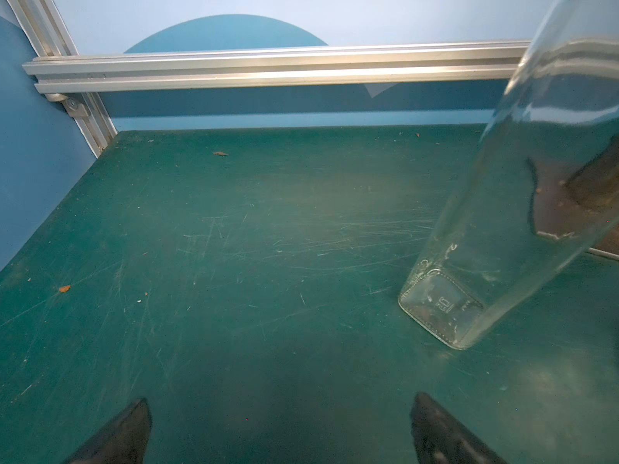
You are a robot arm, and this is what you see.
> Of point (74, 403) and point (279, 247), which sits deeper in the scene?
point (279, 247)
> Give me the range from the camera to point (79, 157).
about 35.0 cm
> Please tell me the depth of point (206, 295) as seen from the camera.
about 19.4 cm
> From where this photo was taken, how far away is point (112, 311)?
about 18.0 cm
